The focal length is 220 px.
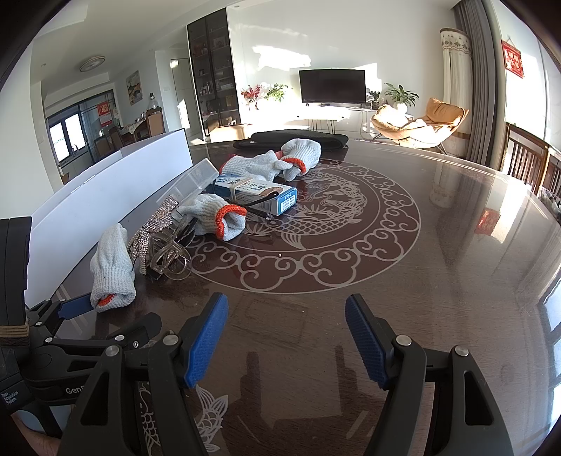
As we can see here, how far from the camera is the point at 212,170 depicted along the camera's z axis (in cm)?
27.2

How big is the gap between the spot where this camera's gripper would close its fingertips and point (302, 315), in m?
0.034

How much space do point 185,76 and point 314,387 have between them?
5.132m

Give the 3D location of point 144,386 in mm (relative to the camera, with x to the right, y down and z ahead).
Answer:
(-104, 108, 106)

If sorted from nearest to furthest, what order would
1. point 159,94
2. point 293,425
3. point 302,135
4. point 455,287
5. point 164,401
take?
point 164,401, point 293,425, point 455,287, point 302,135, point 159,94

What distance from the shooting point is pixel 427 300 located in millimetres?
146

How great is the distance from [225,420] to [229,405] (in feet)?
0.035

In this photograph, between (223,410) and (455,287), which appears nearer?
(223,410)

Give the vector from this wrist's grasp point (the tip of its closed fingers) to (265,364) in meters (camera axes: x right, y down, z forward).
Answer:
(-0.014, 0.045, -0.003)

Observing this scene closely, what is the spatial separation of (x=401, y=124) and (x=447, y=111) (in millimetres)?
530

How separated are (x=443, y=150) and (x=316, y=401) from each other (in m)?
2.205

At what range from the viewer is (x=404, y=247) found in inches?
7.75

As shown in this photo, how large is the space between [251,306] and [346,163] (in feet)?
1.077

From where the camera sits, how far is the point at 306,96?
2443 mm

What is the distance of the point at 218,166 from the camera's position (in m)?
0.449

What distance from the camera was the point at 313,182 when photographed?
0.325 meters

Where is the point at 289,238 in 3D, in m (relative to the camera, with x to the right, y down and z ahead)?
(0.005, -0.002, 0.225)

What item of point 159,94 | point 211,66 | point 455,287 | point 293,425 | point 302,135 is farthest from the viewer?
point 159,94

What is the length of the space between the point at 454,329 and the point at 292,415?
135 millimetres

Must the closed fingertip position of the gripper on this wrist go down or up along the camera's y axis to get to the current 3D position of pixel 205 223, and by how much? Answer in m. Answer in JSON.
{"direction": "up", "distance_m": 0.055}

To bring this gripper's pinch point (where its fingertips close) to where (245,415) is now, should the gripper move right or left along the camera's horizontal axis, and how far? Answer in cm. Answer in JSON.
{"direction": "left", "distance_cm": 2.5}

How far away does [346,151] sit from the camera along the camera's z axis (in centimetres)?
44.9

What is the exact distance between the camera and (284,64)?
7.464ft

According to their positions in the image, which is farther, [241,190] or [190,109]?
[190,109]

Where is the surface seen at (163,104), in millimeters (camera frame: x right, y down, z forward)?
(-2510, -2837, 3301)

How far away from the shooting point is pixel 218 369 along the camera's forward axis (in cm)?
12.4

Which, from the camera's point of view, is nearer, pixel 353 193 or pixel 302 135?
pixel 353 193
